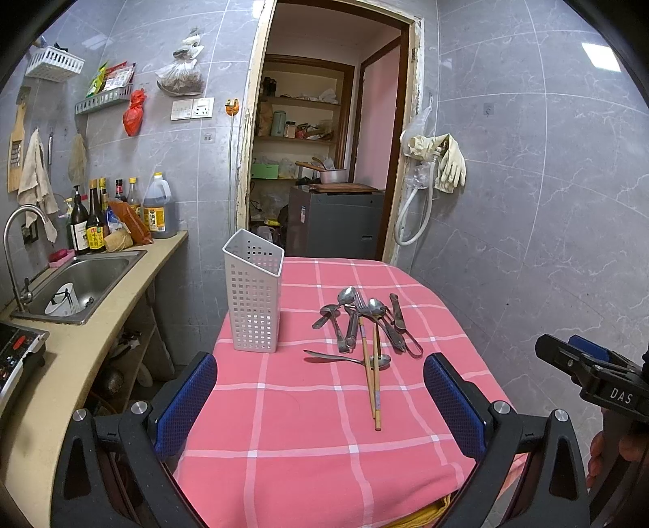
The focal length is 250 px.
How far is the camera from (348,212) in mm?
2084

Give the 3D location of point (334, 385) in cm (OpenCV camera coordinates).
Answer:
(2.0, 17.9, 37.8)

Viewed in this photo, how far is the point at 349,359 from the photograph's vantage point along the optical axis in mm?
441

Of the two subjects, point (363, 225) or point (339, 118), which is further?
point (339, 118)

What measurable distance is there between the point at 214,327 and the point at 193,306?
197 millimetres

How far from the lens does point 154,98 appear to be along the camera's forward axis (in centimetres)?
89.0

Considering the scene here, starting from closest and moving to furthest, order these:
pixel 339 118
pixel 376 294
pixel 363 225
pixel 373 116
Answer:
pixel 376 294 < pixel 363 225 < pixel 373 116 < pixel 339 118

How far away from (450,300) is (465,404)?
137.1 cm

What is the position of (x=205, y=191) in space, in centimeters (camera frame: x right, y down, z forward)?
(-62.4, -44.7, 118.2)

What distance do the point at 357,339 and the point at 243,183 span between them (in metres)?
1.056

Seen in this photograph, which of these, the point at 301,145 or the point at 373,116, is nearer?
the point at 373,116

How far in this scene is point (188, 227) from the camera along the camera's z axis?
123.6 cm

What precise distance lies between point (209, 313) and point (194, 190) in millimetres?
753

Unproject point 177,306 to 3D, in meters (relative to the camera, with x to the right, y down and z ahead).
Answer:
(-0.910, 0.199, 1.382)

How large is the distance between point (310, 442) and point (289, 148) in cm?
382.8

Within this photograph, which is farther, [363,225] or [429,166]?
[363,225]

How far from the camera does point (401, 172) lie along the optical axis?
1441 mm

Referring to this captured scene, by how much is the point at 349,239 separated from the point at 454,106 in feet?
4.652

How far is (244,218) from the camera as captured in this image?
50.70 inches

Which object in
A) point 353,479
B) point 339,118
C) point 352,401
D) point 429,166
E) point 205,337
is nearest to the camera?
point 353,479

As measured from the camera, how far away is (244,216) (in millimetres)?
1281

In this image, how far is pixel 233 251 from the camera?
0.444 meters

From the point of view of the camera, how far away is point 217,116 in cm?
102.3
